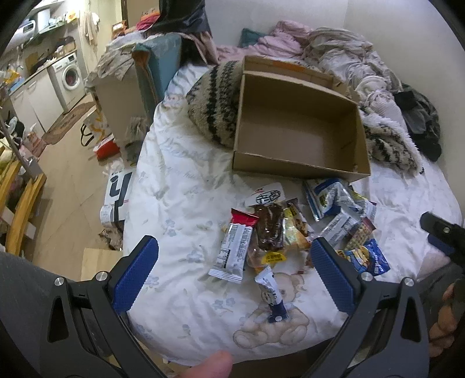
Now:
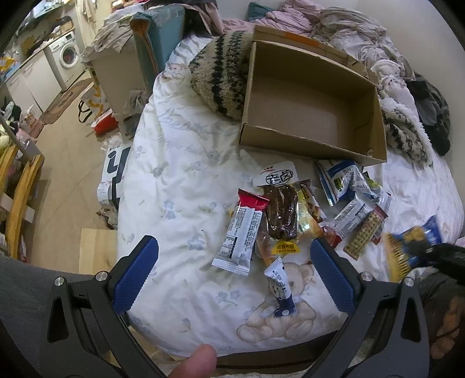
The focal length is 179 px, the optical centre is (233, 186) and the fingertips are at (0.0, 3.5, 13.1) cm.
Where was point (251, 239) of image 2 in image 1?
[243, 251]
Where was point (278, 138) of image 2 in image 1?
[266, 163]
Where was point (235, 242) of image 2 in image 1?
[228, 254]
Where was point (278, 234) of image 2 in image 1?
[267, 246]
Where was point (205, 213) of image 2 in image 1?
[203, 231]
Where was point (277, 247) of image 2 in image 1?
[266, 257]
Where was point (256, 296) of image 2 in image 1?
[250, 303]
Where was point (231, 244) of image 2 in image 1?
[225, 256]
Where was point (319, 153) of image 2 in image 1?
[306, 174]
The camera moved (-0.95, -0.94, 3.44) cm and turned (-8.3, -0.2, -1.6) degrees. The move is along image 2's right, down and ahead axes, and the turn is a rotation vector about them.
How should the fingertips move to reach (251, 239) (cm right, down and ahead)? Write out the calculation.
In image 1: (243, 251)
Lens distortion: too large to triangulate
Estimated depth ≈ 20.6 cm
Right of the camera ≈ 2.1 cm
Down from the camera ≈ 6.3 cm
From the fingertips = (right, down, depth) − fingertips = (2.1, 6.3, 20.6) − (0.0, 3.5, 13.1) = (2.1, 2.8, 7.5) cm
Would closing now pinch that exact spot? no
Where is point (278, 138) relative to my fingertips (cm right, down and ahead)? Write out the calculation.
In image 1: (266, 163)
Lens distortion: too large to triangulate
Estimated depth ≈ 25.7 cm
Right of the camera ≈ 6.7 cm
Down from the camera ≈ -7.2 cm
From the fingertips = (right, down, depth) − fingertips = (6.7, -7.2, 25.7) − (0.0, 3.5, 13.1) = (6.7, -10.7, 12.6) cm
Would closing now pinch that exact spot? no
